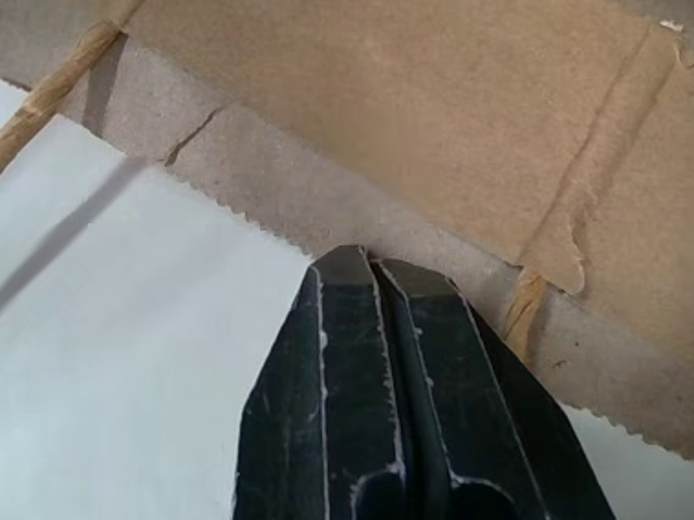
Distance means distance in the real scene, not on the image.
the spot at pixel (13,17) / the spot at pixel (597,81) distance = 0.092 m
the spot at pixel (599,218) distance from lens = 0.101 m
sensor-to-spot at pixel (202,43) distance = 0.108 m
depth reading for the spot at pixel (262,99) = 0.107 m
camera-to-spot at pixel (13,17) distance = 0.110 m
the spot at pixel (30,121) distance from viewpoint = 0.112 m
